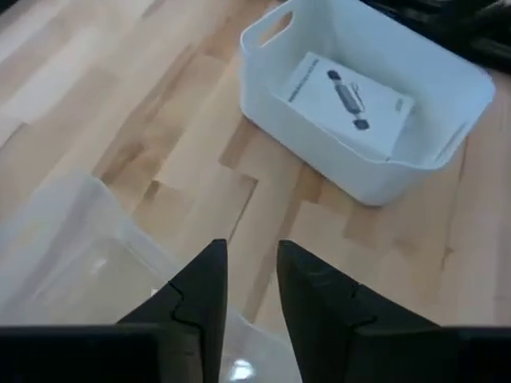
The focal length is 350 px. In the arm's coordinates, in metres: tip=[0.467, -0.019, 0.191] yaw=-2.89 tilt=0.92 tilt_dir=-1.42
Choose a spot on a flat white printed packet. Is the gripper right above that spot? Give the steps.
Flat white printed packet: at (347, 101)
Where the gripper would land: (207, 345)
Gap right in the image ≈ 0.126 m
Gap up in the image ≈ 0.214 m
Image right, in the arm's axes = (cos(yaw), sin(yaw)) = (cos(-2.89), sin(-2.89)) = (-0.969, -0.249)
Image up, in the arm's axes = (-sin(yaw), cos(yaw)) = (0.249, -0.969)
Move = gap right × image right + gap up × image up = 0.126 × (-0.969, -0.249) + 0.214 × (0.249, -0.969) = (-0.069, -0.239) m
Target = tip + move = (0.467, -0.019) + (-0.069, -0.239) = (0.398, -0.258) m
Distance to move = √((-0.069)² + (-0.239)²) = 0.249 m
Lined up (within 0.02 m)? 0.249 ≥ 0.02, so no
